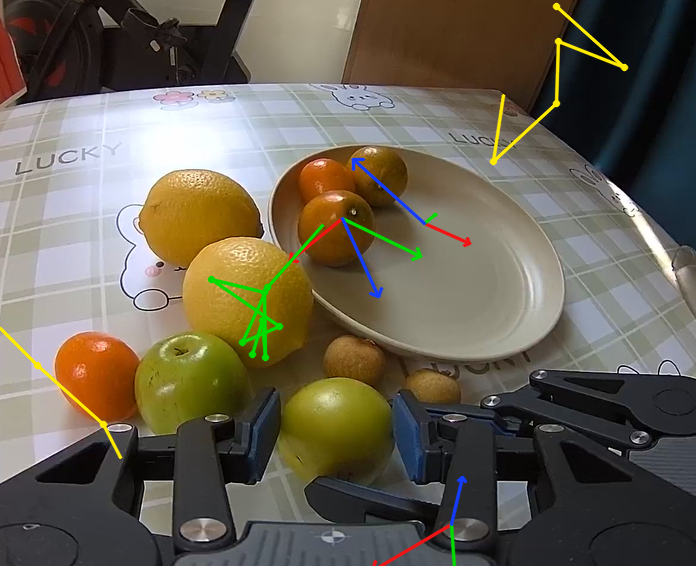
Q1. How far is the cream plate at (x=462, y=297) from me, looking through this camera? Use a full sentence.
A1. From the viewpoint of this photo, the cream plate at (x=462, y=297) is 10.2 inches away.

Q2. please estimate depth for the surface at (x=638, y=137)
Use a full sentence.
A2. The surface at (x=638, y=137) is at a depth of 20.0 inches.

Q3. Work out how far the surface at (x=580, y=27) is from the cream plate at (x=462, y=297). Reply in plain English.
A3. Straight-line distance, the surface at (x=580, y=27) to the cream plate at (x=462, y=297): 21.1 inches.

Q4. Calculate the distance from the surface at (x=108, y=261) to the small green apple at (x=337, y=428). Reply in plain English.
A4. Straight-line distance, the surface at (x=108, y=261) to the small green apple at (x=337, y=428): 6.7 inches.

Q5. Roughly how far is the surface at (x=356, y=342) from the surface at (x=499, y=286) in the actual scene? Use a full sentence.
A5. The 3D distance between the surface at (x=356, y=342) and the surface at (x=499, y=286) comes to 4.8 inches.

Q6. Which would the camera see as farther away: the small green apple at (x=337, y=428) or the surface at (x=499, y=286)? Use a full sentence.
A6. For the small green apple at (x=337, y=428) versus the surface at (x=499, y=286), the deeper object is the surface at (x=499, y=286).

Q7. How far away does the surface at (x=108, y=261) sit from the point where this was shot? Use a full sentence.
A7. From the lens, the surface at (x=108, y=261) is about 8.8 inches away.

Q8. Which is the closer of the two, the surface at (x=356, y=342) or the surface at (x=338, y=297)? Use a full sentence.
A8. Of the surface at (x=356, y=342) and the surface at (x=338, y=297), nearest the camera position is the surface at (x=356, y=342).

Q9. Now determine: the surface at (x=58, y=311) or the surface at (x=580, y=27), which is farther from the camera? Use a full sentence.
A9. Checking the surface at (x=58, y=311) against the surface at (x=580, y=27), the farther from the camera turns out to be the surface at (x=580, y=27).

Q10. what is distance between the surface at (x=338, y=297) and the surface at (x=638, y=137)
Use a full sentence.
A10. The surface at (x=638, y=137) lies at a distance from the surface at (x=338, y=297) of about 21.3 inches.

